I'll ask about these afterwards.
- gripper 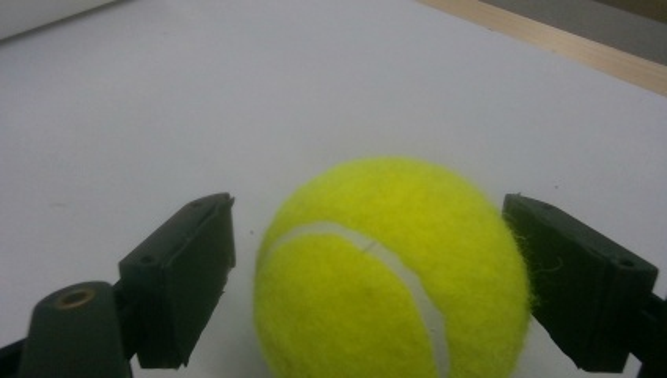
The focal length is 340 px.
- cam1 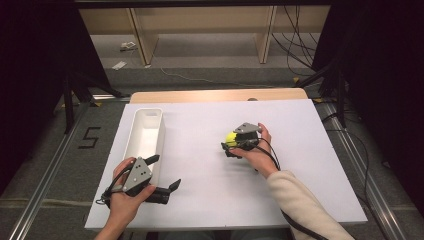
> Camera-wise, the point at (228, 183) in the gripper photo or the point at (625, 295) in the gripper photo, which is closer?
point at (625, 295) in the gripper photo
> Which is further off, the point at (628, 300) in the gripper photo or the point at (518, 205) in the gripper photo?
point at (518, 205) in the gripper photo
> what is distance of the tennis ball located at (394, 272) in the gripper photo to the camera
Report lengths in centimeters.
6.1
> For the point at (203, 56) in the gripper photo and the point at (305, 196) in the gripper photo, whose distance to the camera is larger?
point at (203, 56) in the gripper photo
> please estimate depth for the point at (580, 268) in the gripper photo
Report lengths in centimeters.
6.9
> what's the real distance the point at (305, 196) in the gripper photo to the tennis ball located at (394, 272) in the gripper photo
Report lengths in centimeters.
2.4
